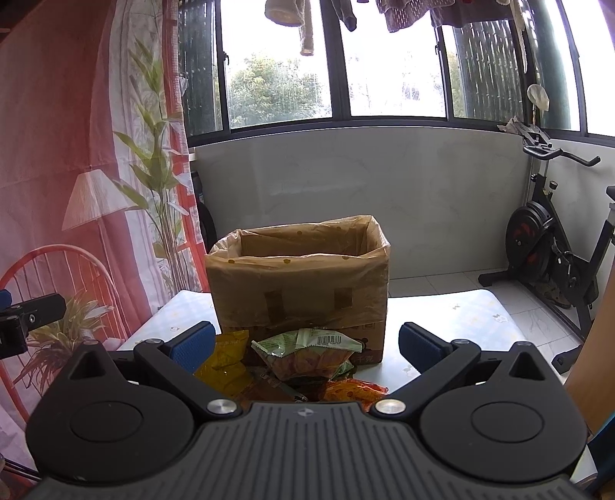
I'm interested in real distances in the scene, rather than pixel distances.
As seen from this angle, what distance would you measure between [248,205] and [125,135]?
1.082 meters

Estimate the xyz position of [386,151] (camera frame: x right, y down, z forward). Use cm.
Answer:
(47.3, -60.8, 156.5)

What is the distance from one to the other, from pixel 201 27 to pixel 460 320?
7.262ft

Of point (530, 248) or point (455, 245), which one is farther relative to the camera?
point (455, 245)

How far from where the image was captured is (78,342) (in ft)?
1.573

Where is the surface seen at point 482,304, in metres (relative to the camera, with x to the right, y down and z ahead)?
(0.444, 0.123, 0.621)

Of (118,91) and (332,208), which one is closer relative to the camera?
(118,91)

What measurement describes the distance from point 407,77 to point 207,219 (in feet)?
5.050

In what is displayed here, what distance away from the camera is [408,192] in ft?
5.410

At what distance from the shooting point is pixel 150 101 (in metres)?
0.716

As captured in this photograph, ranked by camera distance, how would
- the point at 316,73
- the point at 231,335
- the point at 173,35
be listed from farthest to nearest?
the point at 316,73 > the point at 173,35 > the point at 231,335

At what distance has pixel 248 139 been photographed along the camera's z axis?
1569 millimetres

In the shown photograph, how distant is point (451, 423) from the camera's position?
47 mm

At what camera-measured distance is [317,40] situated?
1440mm

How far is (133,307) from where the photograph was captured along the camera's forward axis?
0.692 metres

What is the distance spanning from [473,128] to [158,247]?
1930 millimetres

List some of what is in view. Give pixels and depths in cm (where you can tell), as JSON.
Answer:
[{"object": "barcode", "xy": [329, 340], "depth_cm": 38.8}, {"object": "yellow packet", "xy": [227, 359], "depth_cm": 40.7}, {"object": "cardboard box", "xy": [300, 284], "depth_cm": 44.0}, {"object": "exercise bike", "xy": [554, 246]}, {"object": "orange packet", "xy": [354, 390], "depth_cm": 34.8}]

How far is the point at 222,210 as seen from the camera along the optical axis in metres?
1.720
